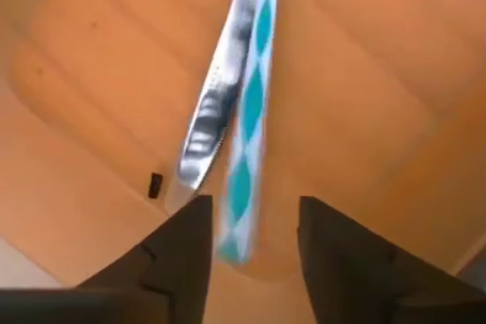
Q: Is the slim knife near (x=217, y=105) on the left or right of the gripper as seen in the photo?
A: left
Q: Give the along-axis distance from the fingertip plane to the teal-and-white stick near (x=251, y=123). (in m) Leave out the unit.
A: 0.062
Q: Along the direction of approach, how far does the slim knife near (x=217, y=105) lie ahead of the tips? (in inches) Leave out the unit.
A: 2.8
